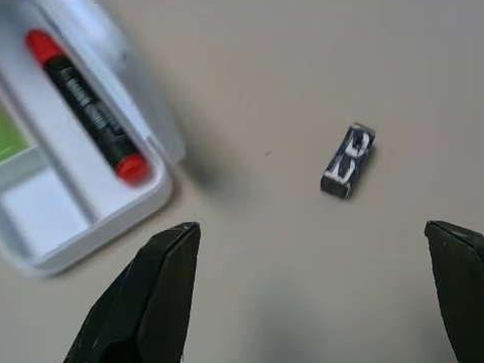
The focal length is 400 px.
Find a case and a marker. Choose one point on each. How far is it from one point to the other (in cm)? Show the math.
Case: at (52, 203), depth ≈ 20.6 cm
Marker: at (118, 148), depth ≈ 20.7 cm
Difference in the image plane ≈ 4.4 cm
Depth difference = 20.7 − 20.6 = 0.1 cm
Straight-line distance = √(difference in the image plane² + depth difference²) = √(4.4² + 0.1²) = 4.4 cm
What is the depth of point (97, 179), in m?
0.21
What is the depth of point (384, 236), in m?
0.21
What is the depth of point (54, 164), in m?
0.21
